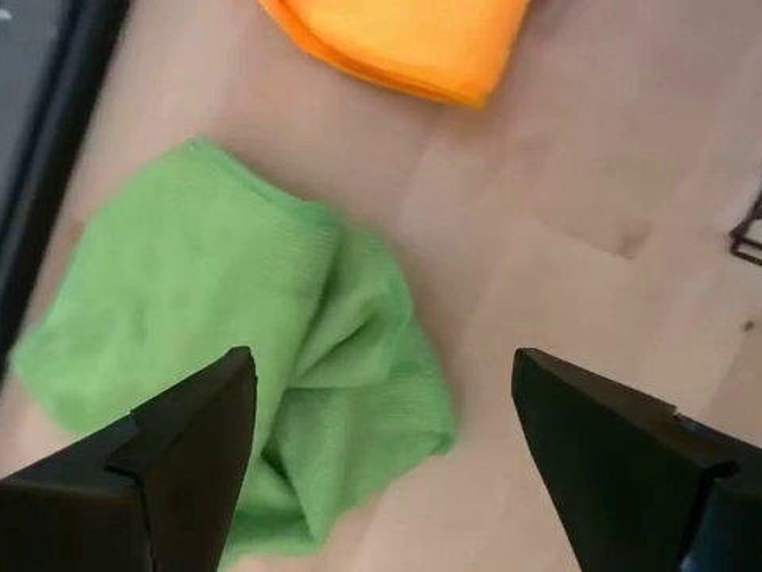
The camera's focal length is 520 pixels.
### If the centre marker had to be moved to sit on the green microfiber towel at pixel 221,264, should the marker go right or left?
Left

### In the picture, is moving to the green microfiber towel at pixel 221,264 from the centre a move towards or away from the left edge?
Towards

